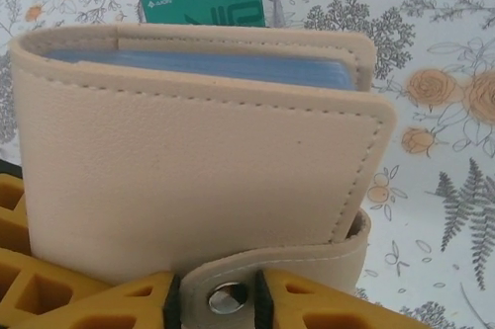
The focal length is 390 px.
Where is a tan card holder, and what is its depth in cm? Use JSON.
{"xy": [212, 179], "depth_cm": 7.4}
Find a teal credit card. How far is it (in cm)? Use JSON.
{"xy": [228, 1], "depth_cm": 26.6}
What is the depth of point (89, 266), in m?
0.091
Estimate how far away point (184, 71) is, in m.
0.076
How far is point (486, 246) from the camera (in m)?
0.230
